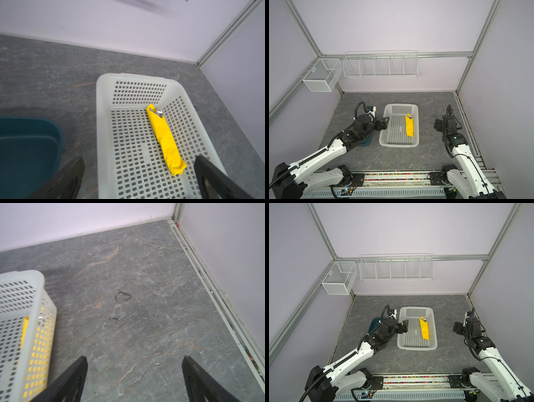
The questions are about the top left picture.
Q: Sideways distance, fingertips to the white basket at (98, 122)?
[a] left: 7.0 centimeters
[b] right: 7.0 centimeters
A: [a]
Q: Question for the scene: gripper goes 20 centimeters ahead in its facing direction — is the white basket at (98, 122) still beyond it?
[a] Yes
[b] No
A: [b]
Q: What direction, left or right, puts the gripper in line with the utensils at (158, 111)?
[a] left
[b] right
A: [b]
